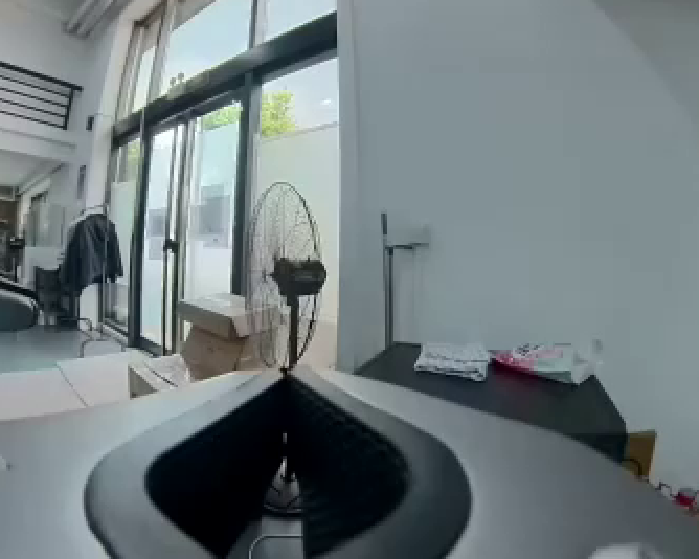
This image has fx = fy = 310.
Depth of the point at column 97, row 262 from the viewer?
From the viewpoint of this photo, the point at column 97, row 262 is 245 centimetres away.
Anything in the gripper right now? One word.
Nothing
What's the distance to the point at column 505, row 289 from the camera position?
From where the picture was taken, the point at column 505, row 289 is about 120 centimetres away.
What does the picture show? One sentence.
A wrist-camera view of a white-walled room with a standing fan, cardboard boxes and a dark table near tall glass doors.
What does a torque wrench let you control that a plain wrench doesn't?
How tightly a fastener is turned
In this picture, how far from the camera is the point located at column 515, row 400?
The point located at column 515, row 400 has a depth from the camera of 65 centimetres.
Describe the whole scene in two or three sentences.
It's a bright indoor space with white walls and tall dark-framed windows and doors. A black fan stands in front of cardboard boxes, with a dark table to the right holding a folded cloth and a plastic bag. On the left, dark clothing hangs on a rack beneath an upper level with a black railing.
